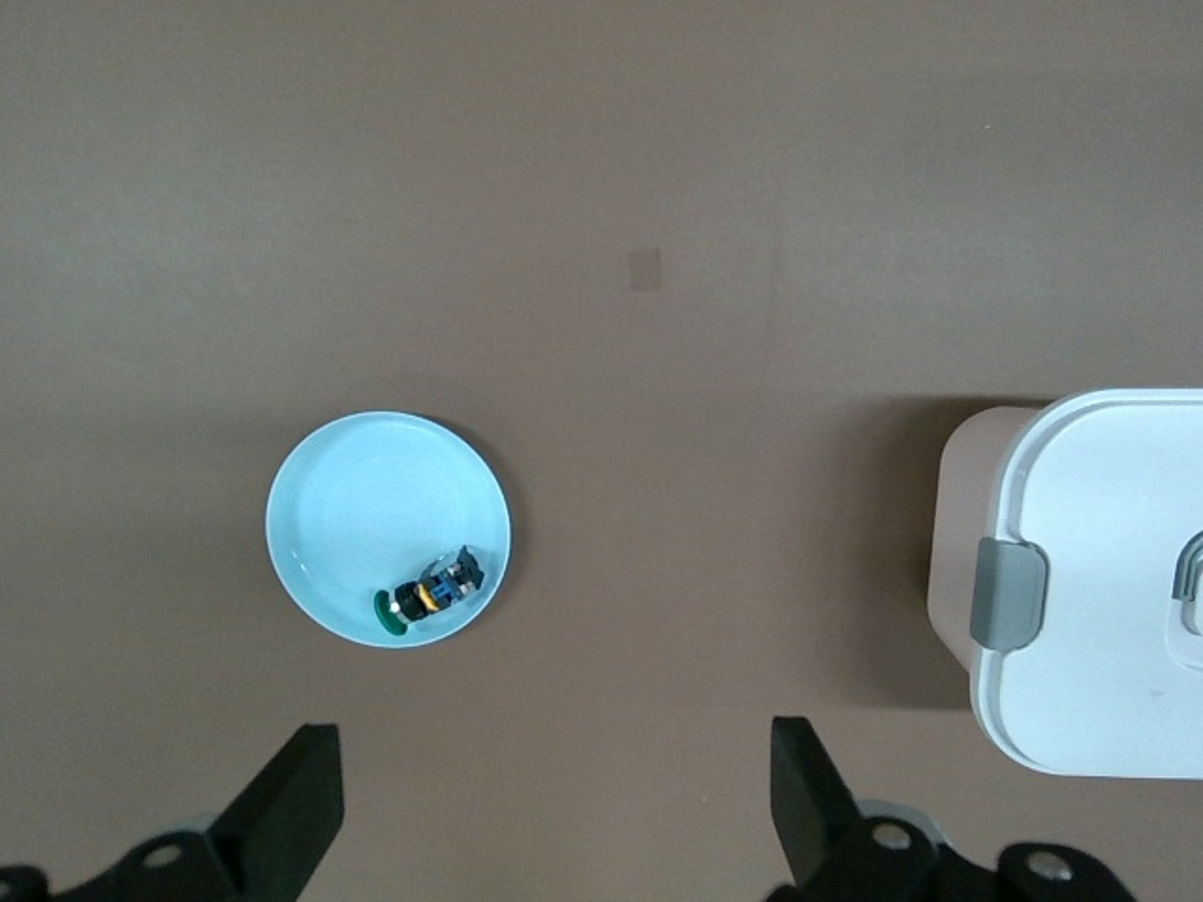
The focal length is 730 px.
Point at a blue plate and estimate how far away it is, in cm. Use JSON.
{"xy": [382, 493], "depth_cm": 55.1}
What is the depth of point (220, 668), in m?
0.582
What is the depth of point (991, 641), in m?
0.422
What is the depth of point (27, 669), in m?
0.582
